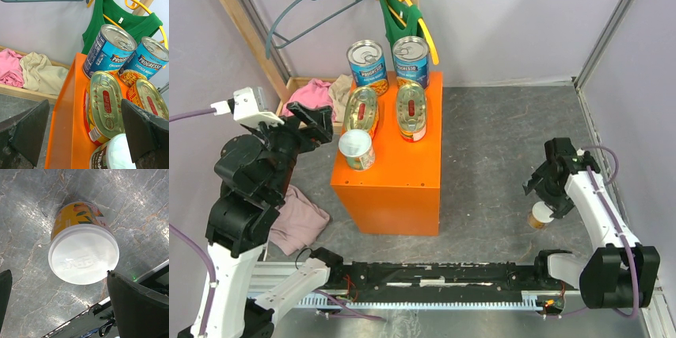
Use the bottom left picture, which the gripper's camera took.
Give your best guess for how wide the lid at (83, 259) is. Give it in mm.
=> 64 mm.
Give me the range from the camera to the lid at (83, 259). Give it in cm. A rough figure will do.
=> 15 cm.
